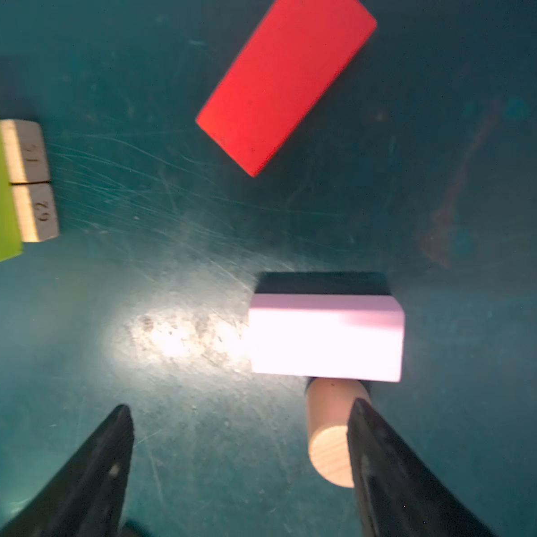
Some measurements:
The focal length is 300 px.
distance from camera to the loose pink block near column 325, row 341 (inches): 5
